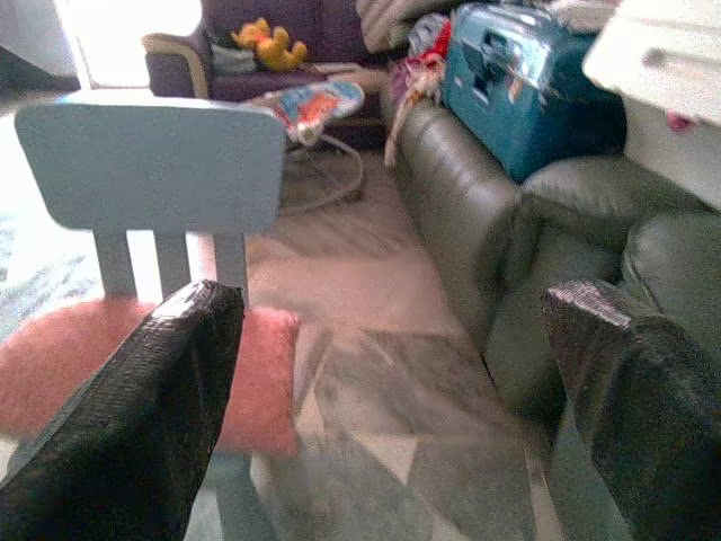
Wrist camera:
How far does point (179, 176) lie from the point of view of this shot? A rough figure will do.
About 24 inches.
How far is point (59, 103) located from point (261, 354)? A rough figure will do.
About 16 inches.
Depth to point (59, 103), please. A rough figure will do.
About 22 inches.
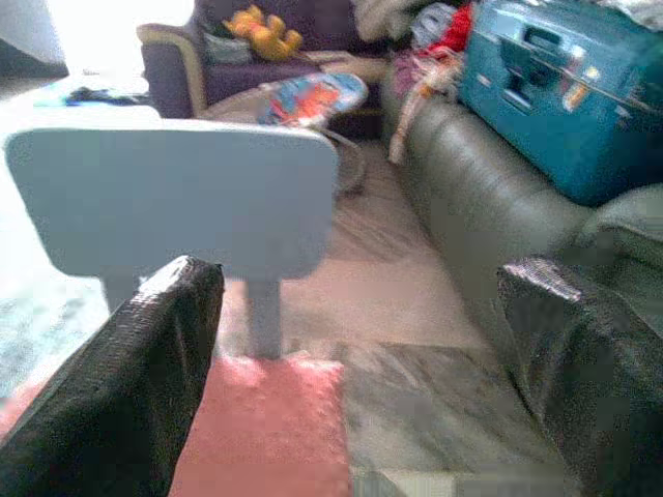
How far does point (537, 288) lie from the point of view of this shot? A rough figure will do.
About 3 inches.
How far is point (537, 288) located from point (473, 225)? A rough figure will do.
About 32 inches.
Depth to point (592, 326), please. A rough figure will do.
About 3 inches.
